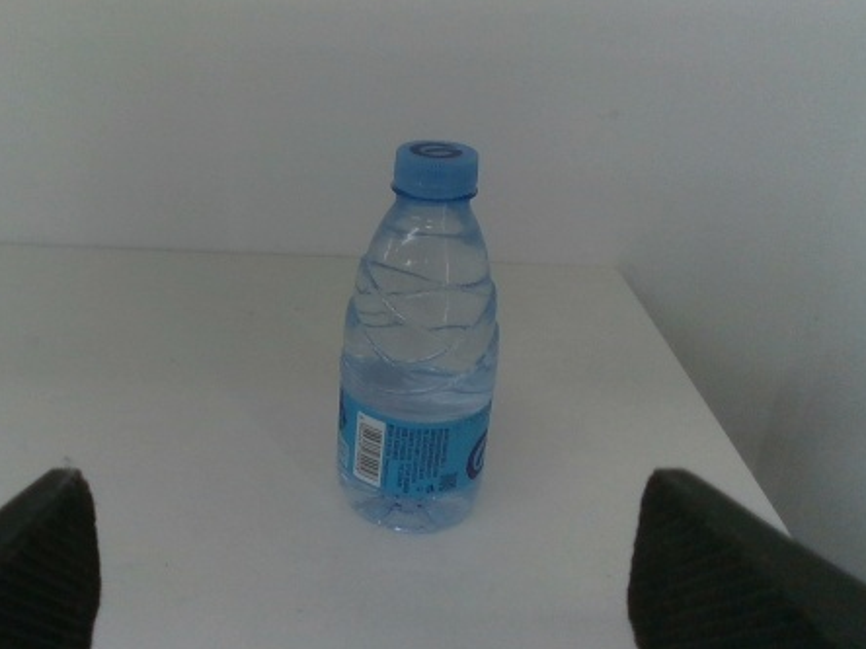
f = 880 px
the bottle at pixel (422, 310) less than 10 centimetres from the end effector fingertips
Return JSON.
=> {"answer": false}
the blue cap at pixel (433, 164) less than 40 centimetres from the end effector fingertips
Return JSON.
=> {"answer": true}
